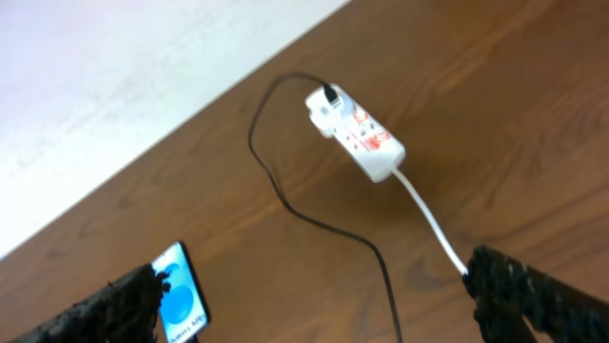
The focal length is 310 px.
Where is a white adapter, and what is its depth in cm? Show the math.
Position in the image: (343, 122)
Edge pixels: (341, 144), (369, 114)
Size in pixels = sqrt((369 - 341)**2 + (144 - 114)**2) = 41 px
Real size ~ 6.8 cm
Distance from the camera = focal length * real size / size in pixels = 310 * 6.8 / 41 = 51.4 cm
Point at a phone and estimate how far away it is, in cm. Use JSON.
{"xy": [185, 313], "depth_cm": 46.6}
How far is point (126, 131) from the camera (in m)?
0.67
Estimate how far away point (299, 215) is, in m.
0.48
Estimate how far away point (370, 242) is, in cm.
41.9
